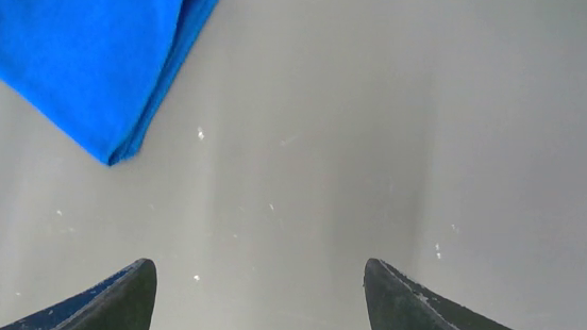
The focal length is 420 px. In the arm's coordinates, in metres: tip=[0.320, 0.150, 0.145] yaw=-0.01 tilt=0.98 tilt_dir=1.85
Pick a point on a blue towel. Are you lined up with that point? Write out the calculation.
Blue towel: pixel (89, 32)
Spot straight below the gripper: (340, 251)
Error right in the picture: about -0.196 m
Error up in the picture: about 0.170 m
Picture right, in the arm's axes = (cos(yaw), sin(yaw)) = (cos(-0.01), sin(-0.01)) = (1.000, -0.010)
Picture up, in the arm's axes = (-sin(yaw), cos(yaw)) = (0.010, 1.000)
Move = error right * picture right + error up * picture up = -0.196 * (1.000, -0.010) + 0.170 * (0.010, 1.000) = (-0.194, 0.172) m
New position = tip + move = (0.320, 0.150) + (-0.194, 0.172) = (0.126, 0.322) m
Length of the move = sqrt((-0.194)^2 + 0.172^2) = 0.259 m
Lined up (within 0.02 m)? 0.259 >= 0.02, so no
